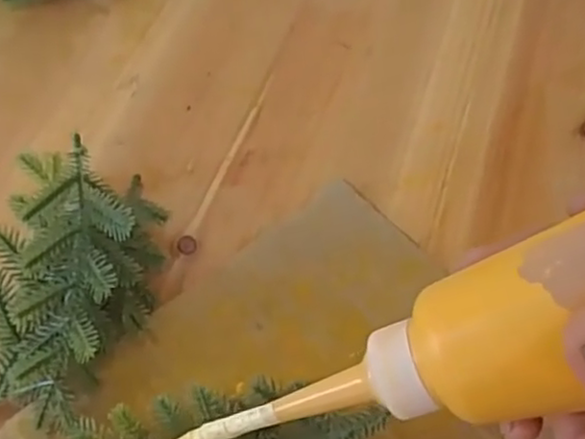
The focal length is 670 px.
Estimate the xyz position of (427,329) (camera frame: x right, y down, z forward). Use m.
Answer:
(0.041, 0.033, 0.206)

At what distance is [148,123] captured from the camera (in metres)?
0.37

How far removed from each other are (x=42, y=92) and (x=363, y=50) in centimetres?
19.4

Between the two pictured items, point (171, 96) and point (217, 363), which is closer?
point (217, 363)

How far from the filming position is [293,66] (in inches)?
15.74

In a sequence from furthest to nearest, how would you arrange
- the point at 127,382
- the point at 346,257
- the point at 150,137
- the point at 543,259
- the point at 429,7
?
the point at 429,7
the point at 150,137
the point at 346,257
the point at 127,382
the point at 543,259

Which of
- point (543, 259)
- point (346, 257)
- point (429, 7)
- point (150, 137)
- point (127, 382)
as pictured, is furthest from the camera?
point (429, 7)

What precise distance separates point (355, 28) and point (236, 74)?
8.2 cm

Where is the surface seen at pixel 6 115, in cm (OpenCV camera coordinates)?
(-16.6, -6.0, 38.1)

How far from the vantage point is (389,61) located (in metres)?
0.40

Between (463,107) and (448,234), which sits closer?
(448,234)

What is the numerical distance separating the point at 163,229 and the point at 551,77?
0.24 m

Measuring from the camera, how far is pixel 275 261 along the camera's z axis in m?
0.33

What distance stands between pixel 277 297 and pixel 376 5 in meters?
0.22

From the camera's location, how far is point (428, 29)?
41.9 centimetres

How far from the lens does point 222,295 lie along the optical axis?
0.31 m

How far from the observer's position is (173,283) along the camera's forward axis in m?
0.32

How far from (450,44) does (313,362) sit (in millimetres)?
223

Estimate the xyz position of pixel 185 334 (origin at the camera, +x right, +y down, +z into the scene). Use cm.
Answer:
(-4.8, 5.2, 30.3)

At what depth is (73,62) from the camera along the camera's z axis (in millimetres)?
405

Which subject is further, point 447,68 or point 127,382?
point 447,68

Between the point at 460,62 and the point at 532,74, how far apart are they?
42 mm

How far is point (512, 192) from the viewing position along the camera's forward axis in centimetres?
35.4
